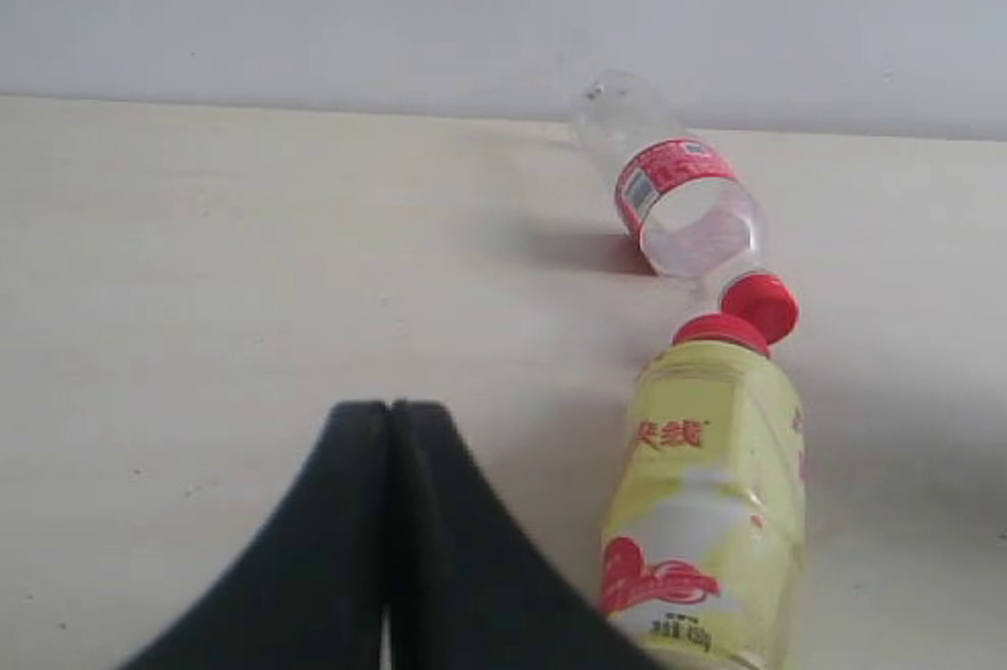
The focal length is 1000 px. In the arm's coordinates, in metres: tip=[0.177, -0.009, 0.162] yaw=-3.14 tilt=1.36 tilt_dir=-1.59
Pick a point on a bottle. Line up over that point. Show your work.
Bottle: pixel (702, 561)
Where the gripper would land: below the image
Error right in the image ≈ 0.103 m
Error up in the image ≈ 0.110 m
Image right, in the arm's axes = (cos(yaw), sin(yaw)) = (cos(-3.14), sin(-3.14)) = (-1.000, -0.002)
Image up, in the arm's axes = (-sin(yaw), cos(yaw)) = (0.002, -1.000)
Move = error right × image right + error up × image up = 0.103 × (-1.000, -0.002) + 0.110 × (0.002, -1.000) = (-0.103, -0.110) m
New position = tip + move = (0.177, -0.009) + (-0.103, -0.110) = (0.074, -0.119) m
Distance to move = √((-0.103)² + (-0.110)²) = 0.151 m
Lined up to begin with (within 0.02 m)? 0.151 ≥ 0.02, so no
